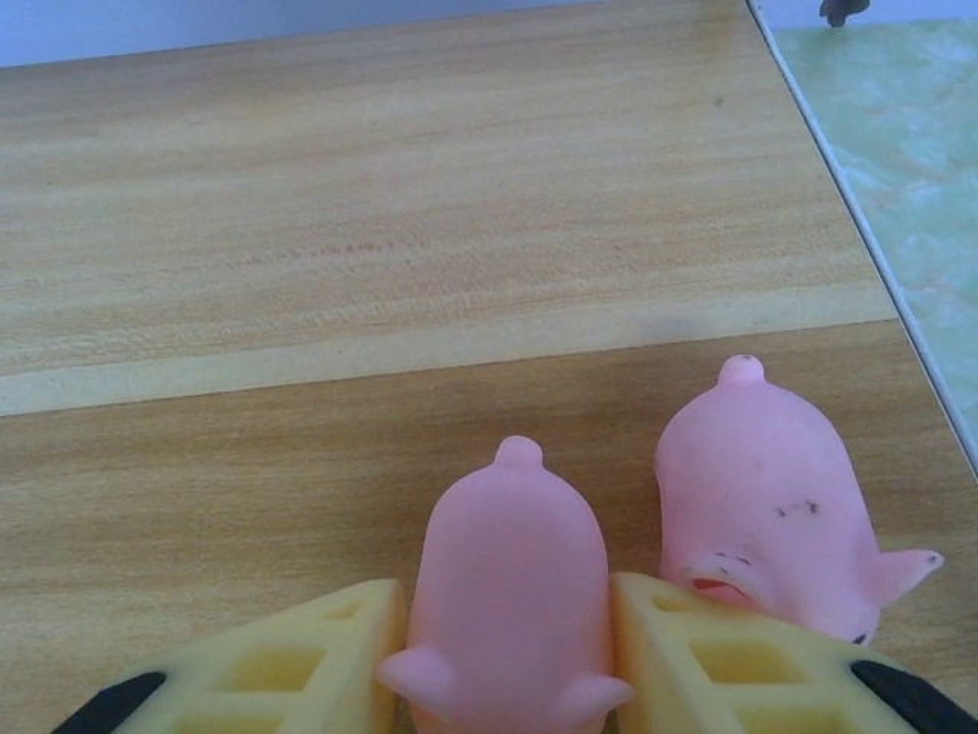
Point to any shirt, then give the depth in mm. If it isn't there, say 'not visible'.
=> not visible
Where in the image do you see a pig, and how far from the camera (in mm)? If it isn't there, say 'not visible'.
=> 512,566, 78 mm
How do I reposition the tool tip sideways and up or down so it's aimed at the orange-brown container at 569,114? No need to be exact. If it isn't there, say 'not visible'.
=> not visible
